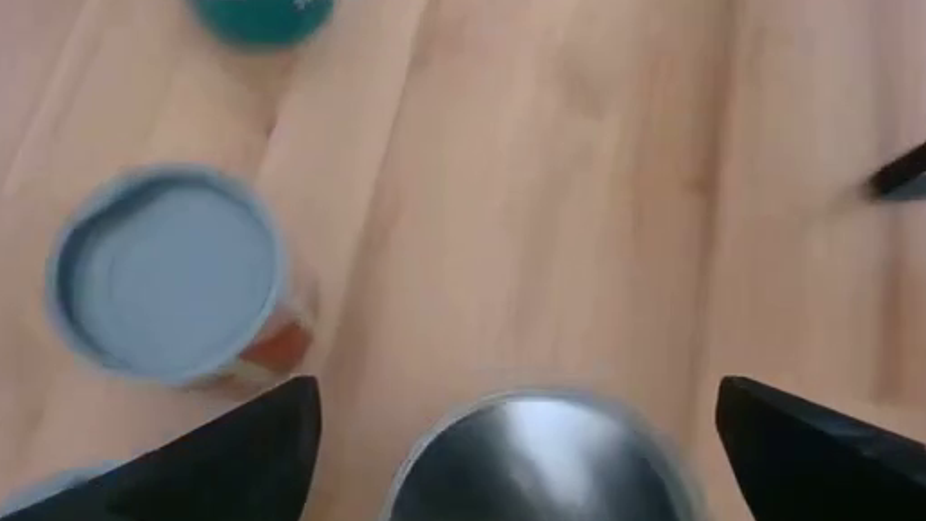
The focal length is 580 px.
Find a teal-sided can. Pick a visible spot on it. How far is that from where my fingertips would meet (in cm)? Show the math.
Where the fingertips would meet: pixel (529, 396), depth: about 10.9 cm
Teal-sided can: pixel (263, 6), depth: about 22.2 cm
Forward = object depth - fingertip depth = 22.2 - 10.9 = 11.3 cm
Right of the fingertips: about -9.1 cm
Down from the fingertips: about -13.0 cm
Distance = sqrt(forward^2 + right^2 + down^2) = sqrt(11.3^2 + (-9.1)^2 + (-13.0)^2) = 19.5 cm
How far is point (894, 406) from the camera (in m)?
0.226
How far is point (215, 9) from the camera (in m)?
0.223
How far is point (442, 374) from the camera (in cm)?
21.3
